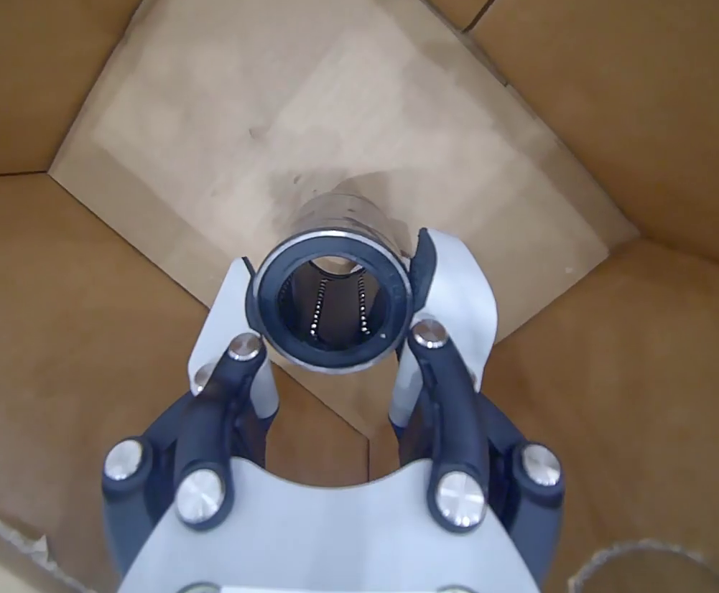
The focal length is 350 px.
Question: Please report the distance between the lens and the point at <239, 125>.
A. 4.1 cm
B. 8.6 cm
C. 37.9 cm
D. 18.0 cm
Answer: D.

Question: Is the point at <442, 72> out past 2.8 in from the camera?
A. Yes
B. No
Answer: A.

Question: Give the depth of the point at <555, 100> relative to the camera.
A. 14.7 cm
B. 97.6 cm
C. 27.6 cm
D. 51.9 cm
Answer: A.

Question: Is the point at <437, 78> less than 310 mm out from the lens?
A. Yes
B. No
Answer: A.

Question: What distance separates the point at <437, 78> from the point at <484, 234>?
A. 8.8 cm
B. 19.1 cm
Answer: A.

